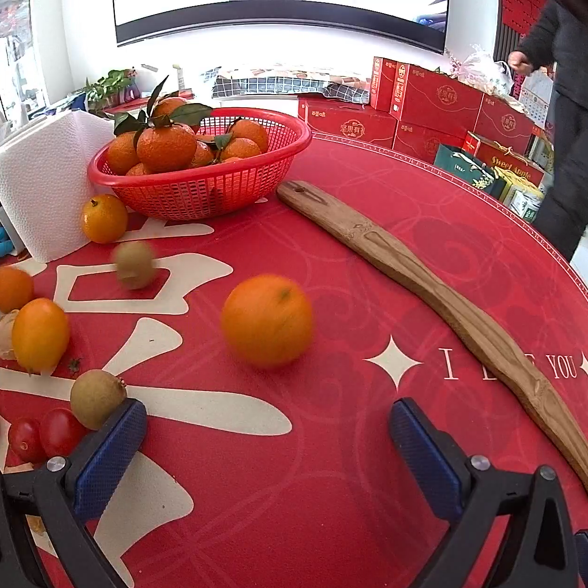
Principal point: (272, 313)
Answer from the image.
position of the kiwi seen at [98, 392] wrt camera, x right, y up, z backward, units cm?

(-6.6, -2.8, -9.6)

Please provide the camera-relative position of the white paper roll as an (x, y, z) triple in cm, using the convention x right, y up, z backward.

(-15.3, 8.1, -13.7)

